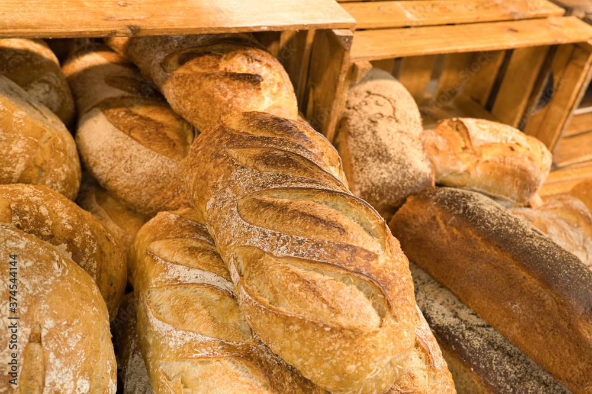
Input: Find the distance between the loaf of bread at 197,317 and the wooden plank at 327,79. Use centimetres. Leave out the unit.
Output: 40.0
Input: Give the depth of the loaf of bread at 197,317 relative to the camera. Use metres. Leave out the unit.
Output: 0.684
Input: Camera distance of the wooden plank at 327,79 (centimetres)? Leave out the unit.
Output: 91.2
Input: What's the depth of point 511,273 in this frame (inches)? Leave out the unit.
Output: 31.4
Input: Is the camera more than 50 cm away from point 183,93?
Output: Yep
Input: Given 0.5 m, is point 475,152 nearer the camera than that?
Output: Nope
